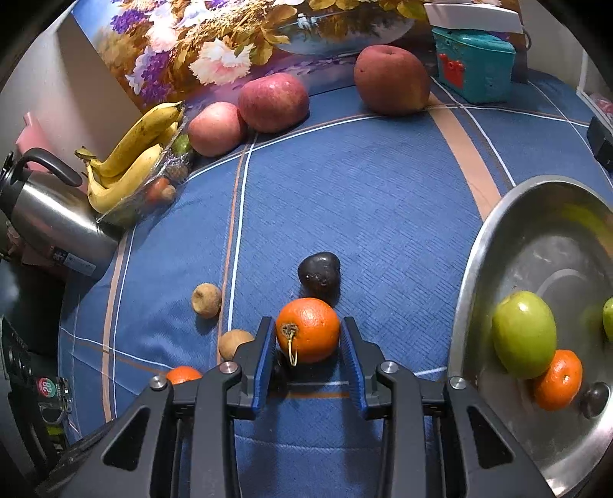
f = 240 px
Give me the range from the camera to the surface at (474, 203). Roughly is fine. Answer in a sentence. Its depth is about 135 mm.
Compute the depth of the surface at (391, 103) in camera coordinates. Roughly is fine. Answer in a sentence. It's about 169 mm away.
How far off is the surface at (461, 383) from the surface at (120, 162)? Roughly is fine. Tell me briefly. Roughly 401 mm.
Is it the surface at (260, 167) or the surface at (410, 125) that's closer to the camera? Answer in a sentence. The surface at (410, 125) is the nearer one.
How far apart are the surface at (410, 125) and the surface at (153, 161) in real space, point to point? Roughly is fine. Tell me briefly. Around 283 mm, point to point.
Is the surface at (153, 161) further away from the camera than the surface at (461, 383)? Yes.
